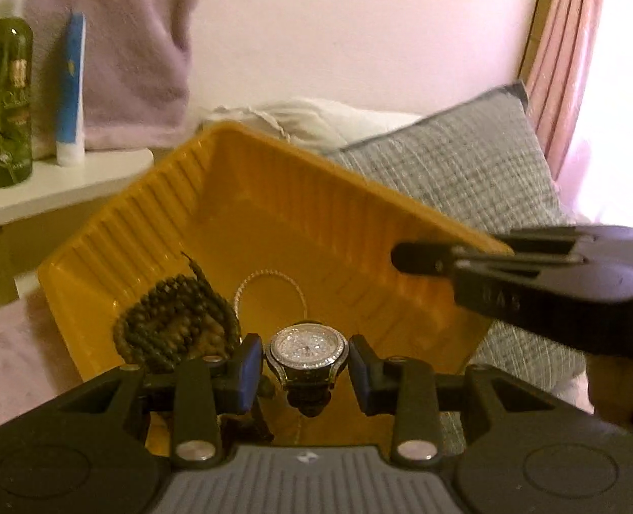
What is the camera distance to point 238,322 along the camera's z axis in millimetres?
251

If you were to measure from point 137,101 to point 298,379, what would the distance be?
0.327 metres

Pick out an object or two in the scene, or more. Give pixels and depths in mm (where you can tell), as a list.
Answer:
- ribbed yellow plastic tray [195,212]: 315 mm
- thin pale pearl-like strand [237,299]

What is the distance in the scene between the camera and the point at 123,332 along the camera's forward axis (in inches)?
9.35

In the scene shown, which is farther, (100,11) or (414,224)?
(100,11)

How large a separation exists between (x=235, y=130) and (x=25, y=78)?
185 mm

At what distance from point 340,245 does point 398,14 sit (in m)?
0.652

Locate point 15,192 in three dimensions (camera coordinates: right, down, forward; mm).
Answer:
(-233, -49, 221)

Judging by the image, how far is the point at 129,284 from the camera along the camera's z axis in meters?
0.291

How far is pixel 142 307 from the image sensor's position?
253 millimetres

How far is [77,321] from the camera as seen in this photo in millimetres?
212

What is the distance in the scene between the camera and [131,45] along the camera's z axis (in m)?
0.285

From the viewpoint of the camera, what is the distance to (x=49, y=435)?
5.4 centimetres

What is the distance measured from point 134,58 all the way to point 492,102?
42.1cm

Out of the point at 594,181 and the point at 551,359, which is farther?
the point at 594,181

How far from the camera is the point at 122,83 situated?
30.4 cm

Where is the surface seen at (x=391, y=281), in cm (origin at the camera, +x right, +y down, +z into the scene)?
(5.1, 1.7, 25.4)

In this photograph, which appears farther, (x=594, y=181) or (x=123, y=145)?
(x=594, y=181)
